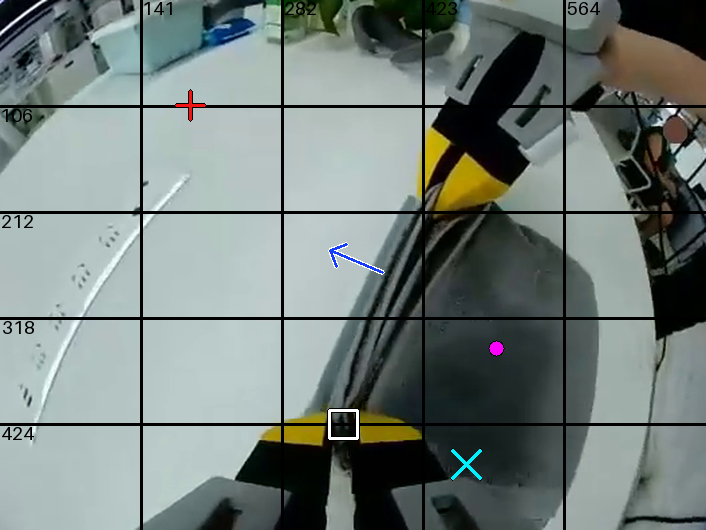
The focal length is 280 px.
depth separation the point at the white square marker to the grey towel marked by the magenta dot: 4.3 cm
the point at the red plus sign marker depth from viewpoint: 26.7 cm
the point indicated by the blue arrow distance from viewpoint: 18.4 cm
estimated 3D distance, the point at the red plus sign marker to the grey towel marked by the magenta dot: 39.4 cm
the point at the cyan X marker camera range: 11.3 cm
